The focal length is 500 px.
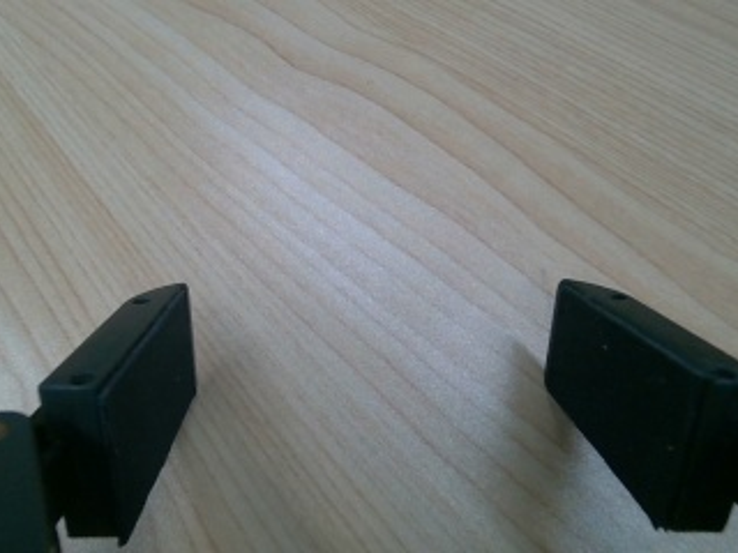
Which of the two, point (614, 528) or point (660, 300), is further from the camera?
point (660, 300)

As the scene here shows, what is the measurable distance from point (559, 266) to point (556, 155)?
0.04m

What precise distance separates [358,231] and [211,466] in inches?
2.44

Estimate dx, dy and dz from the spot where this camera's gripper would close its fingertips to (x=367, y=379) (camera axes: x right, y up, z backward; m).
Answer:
(0.000, -0.015, 0.009)

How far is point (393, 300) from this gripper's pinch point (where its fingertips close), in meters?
0.006

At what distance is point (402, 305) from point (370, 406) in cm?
2.4

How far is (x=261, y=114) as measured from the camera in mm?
140

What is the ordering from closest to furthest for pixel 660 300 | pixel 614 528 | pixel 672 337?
pixel 672 337
pixel 614 528
pixel 660 300

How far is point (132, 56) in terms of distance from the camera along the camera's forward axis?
5.88 inches

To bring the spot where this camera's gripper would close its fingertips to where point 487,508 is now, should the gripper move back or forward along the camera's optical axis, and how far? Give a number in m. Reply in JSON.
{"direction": "back", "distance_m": 0.019}

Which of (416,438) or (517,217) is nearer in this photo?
(416,438)

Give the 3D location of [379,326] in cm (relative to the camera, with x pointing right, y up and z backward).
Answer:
(0.2, -1.1, -11.0)

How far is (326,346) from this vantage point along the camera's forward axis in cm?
10.7

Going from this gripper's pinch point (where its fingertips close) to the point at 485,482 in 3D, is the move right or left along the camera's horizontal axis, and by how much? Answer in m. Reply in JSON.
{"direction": "right", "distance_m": 0.022}

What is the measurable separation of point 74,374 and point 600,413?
0.07m

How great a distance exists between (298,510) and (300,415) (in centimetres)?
1.7

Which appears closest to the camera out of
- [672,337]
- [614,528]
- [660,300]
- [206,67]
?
[672,337]

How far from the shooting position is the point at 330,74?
0.15m

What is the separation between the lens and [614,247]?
4.93 inches

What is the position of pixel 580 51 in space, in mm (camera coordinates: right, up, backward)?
(65, 70, -162)

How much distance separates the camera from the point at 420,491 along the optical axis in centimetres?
9.4

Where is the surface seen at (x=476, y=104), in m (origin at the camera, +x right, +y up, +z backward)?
(0.030, 0.049, -0.147)

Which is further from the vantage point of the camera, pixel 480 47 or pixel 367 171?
pixel 480 47

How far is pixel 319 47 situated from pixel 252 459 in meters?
0.12

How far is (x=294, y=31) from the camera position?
16.0 cm

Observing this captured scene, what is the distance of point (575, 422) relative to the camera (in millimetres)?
94

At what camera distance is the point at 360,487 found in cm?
9.4
